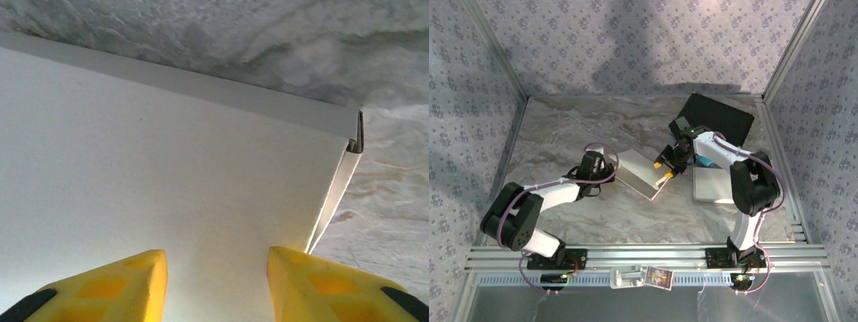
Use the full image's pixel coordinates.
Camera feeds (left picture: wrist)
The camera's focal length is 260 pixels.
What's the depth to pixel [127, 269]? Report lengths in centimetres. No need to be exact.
Maybe 8 cm.

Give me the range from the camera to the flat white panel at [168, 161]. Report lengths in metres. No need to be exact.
I'd say 0.09 m.

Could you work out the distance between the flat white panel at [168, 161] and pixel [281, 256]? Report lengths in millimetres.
It comes to 48 mm.

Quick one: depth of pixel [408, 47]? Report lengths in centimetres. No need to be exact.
Roughly 8 cm.

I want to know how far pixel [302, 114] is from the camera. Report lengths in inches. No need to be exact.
It's 4 in away.

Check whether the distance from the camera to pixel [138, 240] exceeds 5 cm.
yes

